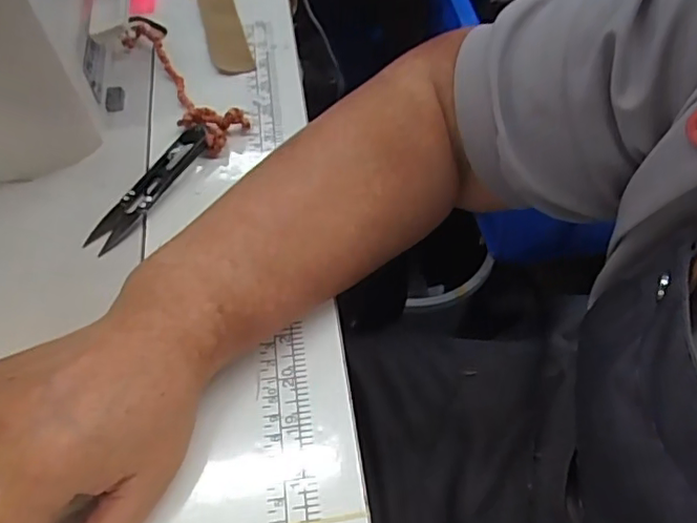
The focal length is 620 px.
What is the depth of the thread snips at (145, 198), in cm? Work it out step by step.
Edges: (199, 124), (86, 247)
Real span: about 10.4 cm
Span in the image = sqrt((199 - 86)^2 + (247 - 124)^2) = 167 px
Distance = focal length * real span / span in the image = 620 * 10.4 / 167 = 38.6 cm
